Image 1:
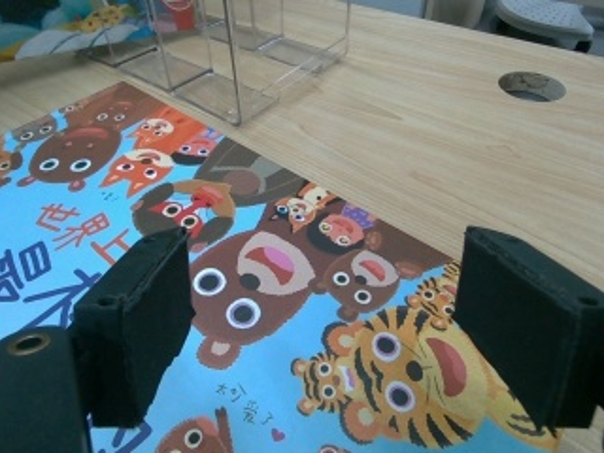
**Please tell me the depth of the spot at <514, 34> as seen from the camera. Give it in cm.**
That's 171.1 cm.

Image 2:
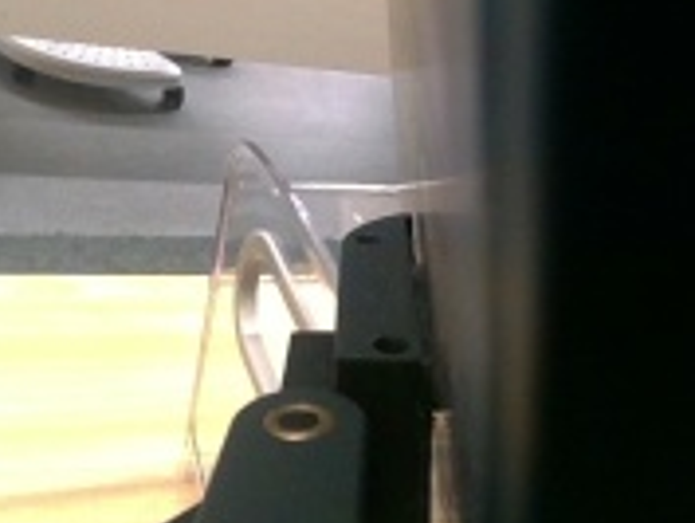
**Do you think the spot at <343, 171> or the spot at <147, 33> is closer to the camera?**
The spot at <147, 33>, I think.

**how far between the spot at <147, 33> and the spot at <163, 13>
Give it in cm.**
Best guess: 4.2 cm.

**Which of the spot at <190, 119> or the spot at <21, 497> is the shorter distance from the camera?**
The spot at <21, 497>, it seems.

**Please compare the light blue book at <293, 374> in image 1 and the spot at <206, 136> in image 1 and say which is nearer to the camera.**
The light blue book at <293, 374> in image 1, by the look of it.

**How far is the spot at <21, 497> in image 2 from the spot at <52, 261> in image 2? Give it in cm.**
Best guess: 114.8 cm.

